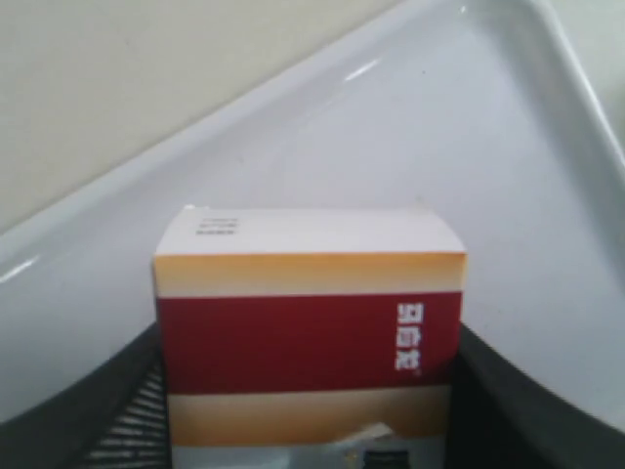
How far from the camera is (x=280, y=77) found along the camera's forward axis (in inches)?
6.83

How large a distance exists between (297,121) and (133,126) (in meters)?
0.059

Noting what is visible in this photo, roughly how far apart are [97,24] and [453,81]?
0.131 meters

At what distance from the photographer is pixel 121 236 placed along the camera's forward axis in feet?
0.561

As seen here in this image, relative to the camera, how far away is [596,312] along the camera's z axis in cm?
19.3

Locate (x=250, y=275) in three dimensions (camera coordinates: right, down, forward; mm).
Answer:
(-11, 11, 87)

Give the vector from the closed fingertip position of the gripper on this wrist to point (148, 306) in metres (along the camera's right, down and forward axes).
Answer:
(-0.059, 0.002, 0.053)

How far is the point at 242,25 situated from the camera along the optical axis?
0.176 m

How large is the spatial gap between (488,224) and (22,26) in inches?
7.19

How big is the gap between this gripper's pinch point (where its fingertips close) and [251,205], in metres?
0.070

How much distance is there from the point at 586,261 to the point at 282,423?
152 millimetres

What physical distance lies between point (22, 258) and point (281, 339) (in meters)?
0.119

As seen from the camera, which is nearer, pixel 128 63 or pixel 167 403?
pixel 167 403

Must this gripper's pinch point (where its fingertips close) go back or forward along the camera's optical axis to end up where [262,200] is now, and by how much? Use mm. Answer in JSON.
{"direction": "forward", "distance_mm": 57}

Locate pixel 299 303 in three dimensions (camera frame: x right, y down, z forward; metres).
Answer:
(-0.002, 0.017, 0.089)

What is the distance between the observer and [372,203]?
181mm

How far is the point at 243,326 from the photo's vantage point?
89 mm

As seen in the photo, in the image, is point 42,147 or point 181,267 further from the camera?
point 42,147

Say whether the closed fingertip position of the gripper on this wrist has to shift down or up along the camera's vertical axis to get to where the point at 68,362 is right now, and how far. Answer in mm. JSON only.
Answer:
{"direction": "down", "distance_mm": 21}

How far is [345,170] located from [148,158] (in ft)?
0.231

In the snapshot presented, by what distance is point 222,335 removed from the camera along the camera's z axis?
0.089 m

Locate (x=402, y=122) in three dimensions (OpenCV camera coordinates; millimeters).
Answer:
(35, -34, 182)

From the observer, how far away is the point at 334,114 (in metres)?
0.179

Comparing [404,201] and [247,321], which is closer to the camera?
[247,321]

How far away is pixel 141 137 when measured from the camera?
0.172 meters
